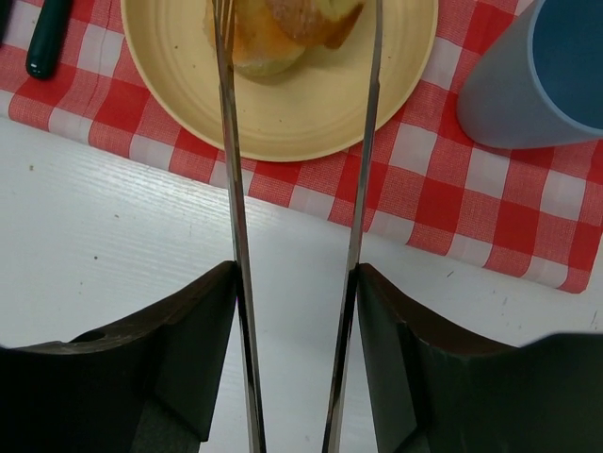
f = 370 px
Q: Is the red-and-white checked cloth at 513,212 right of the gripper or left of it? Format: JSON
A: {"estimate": "right"}
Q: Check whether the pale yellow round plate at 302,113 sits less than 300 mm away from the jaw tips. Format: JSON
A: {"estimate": true}
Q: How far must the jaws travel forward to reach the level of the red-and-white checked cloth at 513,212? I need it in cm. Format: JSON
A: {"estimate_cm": 9.3}
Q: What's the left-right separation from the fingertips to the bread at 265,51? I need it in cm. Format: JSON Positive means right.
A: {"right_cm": -2.2}
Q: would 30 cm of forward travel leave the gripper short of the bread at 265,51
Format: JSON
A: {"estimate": false}
